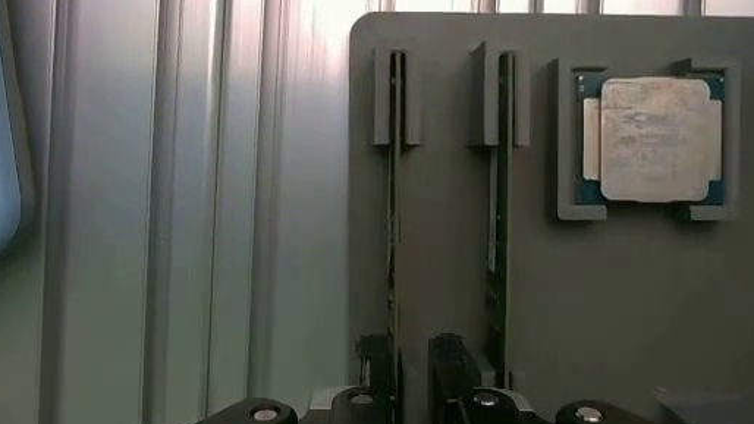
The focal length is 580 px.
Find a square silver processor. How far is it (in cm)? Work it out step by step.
Position in the image: (660, 122)
Edge pixels: (586, 139), (720, 139)
Size in pixels = 720 - 586 = 134 px
Physical size ≈ 4.8 cm
Distance = focal length × physical size / size in pixels = 580 × 4.8 / 134 = 20.8 cm
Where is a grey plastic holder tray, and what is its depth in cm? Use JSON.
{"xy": [634, 304], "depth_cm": 21.3}
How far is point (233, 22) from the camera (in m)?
0.220
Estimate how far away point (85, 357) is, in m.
0.217
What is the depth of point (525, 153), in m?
0.212
